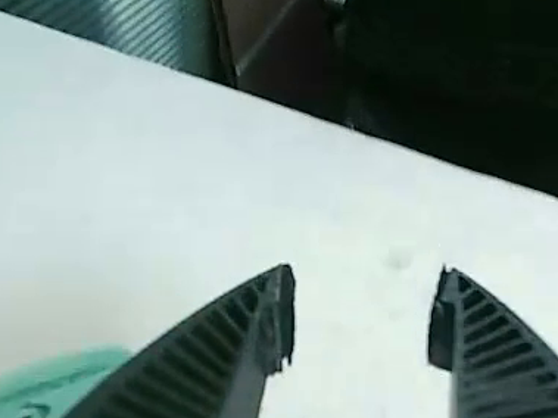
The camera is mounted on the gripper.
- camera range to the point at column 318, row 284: 0.425 meters
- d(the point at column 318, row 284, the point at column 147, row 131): 0.190 meters
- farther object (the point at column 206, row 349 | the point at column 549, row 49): The point at column 549, row 49
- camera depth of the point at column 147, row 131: 0.518 meters
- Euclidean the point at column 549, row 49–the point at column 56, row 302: 0.621 meters
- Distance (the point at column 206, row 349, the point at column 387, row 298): 0.320 meters
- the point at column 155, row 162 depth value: 0.497 meters
